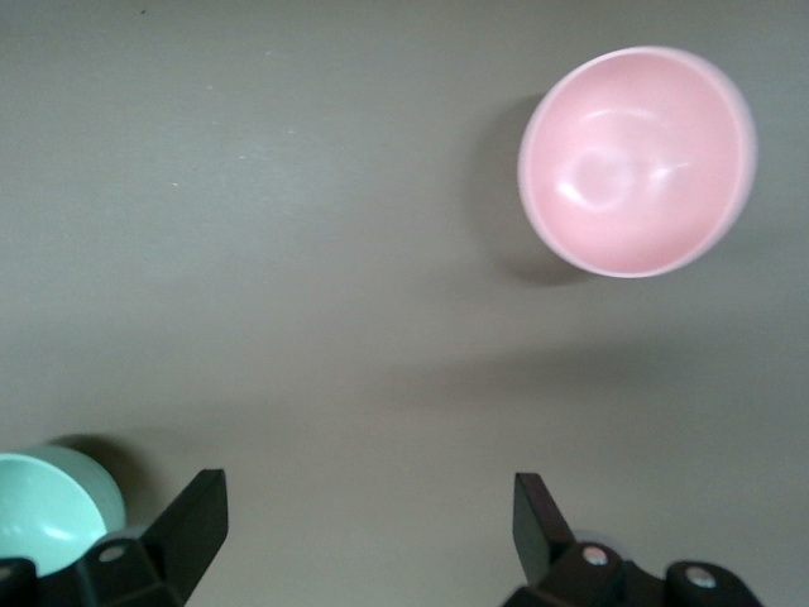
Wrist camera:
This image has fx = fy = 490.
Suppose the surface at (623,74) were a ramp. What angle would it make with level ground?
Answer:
54°
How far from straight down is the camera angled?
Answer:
11°
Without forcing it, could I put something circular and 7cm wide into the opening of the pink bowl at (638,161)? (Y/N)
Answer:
Y
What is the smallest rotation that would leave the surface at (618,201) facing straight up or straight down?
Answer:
5°
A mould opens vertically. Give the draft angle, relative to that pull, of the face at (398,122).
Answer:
90°
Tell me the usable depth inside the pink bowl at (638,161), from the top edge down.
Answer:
4cm
